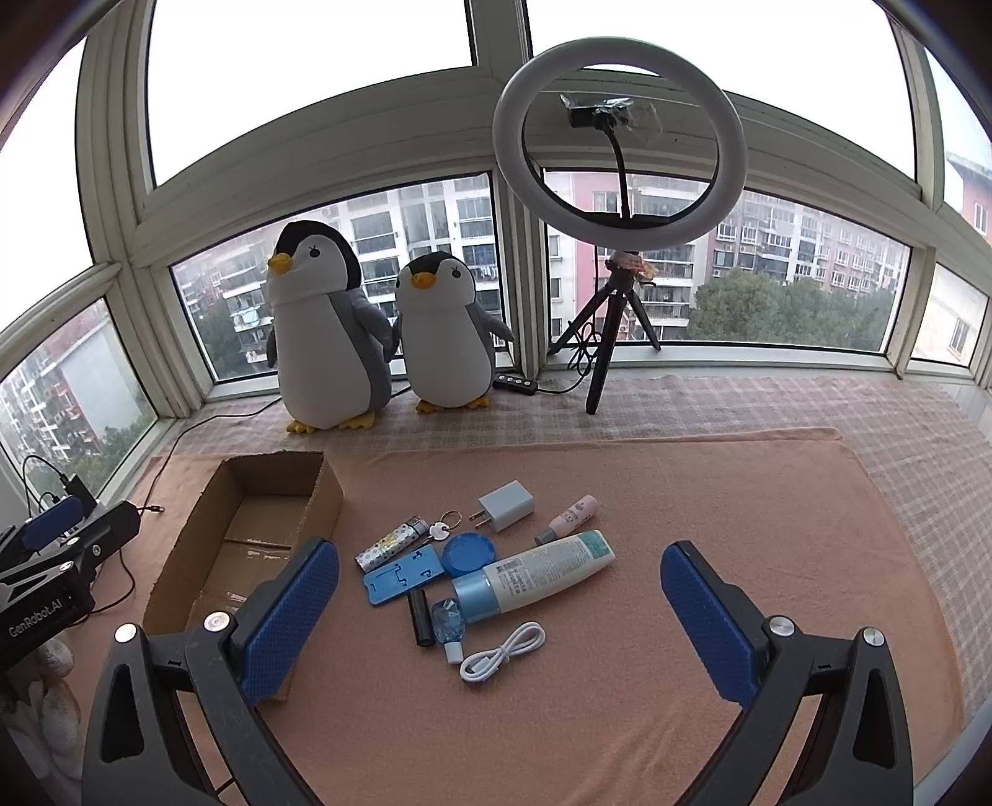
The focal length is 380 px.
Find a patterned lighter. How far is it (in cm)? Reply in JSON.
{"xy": [408, 532], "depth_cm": 36.8}
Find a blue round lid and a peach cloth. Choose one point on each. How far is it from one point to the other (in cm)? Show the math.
Blue round lid: pixel (466, 552), depth ≈ 34.3 cm
Peach cloth: pixel (614, 712), depth ≈ 22.5 cm
Offset across the image ≈ 15.5 cm
Depth offset = 34.3 − 22.5 = 11.8 cm
Distance = √(offset across the image² + depth offset²) = √(15.5² + 11.8²) = 19.5 cm
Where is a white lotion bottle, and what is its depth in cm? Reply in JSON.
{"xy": [518, 580], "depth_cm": 30.0}
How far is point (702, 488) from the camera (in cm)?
38.4
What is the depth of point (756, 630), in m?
0.06
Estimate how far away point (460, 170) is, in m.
0.42
